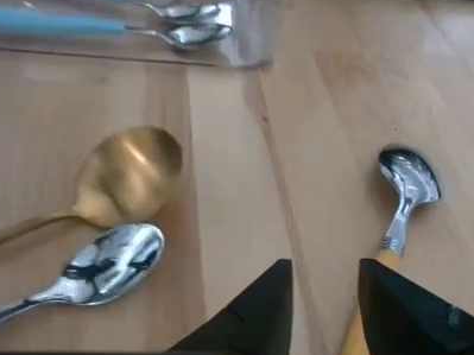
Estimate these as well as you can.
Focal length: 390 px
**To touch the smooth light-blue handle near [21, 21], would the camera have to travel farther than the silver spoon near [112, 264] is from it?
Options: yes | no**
yes

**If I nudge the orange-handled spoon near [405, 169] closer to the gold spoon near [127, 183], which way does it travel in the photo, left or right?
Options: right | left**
left

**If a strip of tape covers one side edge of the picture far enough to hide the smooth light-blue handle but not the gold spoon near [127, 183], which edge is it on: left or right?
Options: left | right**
left

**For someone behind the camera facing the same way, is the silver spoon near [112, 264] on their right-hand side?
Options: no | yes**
no

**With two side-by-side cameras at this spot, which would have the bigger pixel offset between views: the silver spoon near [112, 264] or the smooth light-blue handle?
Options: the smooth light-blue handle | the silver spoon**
the silver spoon

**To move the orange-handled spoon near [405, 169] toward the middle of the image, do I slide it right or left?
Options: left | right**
left

